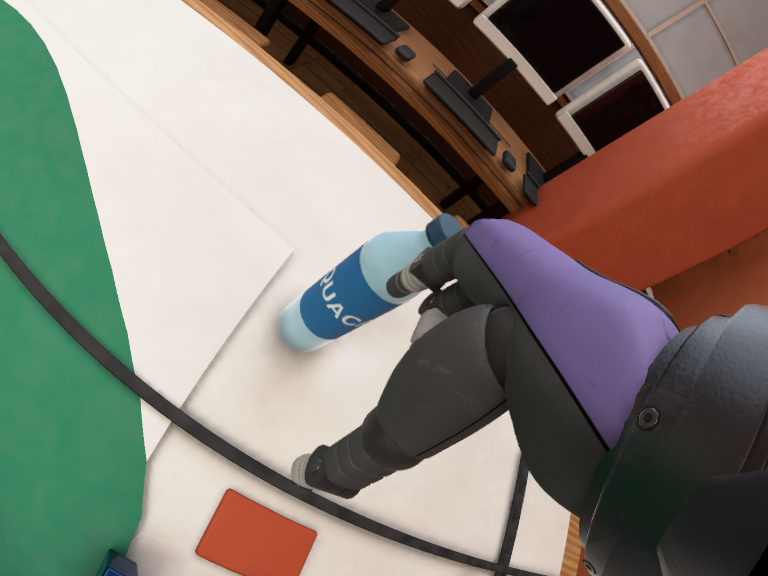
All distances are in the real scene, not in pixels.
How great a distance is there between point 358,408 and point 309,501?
0.544ft

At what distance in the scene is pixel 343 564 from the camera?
0.404 meters

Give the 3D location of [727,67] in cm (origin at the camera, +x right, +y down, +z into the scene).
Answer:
(251.6, -161.5, 141.0)

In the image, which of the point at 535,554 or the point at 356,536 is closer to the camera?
the point at 356,536

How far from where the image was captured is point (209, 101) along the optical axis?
0.564m

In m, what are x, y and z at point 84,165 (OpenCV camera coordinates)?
(-0.427, -0.175, 0.369)

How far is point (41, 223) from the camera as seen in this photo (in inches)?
12.16

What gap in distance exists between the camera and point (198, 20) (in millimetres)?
618

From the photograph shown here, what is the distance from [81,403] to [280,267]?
34.8 cm

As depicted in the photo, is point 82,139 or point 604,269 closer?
point 82,139

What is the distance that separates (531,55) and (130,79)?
1.652m

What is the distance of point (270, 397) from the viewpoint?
0.452 metres

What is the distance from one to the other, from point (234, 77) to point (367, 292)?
1.972 feet

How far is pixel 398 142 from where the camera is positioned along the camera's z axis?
251.0 centimetres

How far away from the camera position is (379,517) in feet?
1.549

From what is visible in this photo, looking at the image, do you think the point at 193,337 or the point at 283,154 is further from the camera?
the point at 283,154

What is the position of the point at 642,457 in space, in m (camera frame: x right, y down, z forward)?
(0.036, 0.024, 0.038)

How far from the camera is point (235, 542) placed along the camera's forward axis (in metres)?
0.332

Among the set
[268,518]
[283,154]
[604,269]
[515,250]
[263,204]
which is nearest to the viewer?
[515,250]

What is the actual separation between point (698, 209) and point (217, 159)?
1.457m

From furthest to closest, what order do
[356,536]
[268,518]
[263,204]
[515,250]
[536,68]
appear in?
1. [536,68]
2. [263,204]
3. [356,536]
4. [268,518]
5. [515,250]

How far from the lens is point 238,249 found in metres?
0.496

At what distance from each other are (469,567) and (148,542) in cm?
55.0
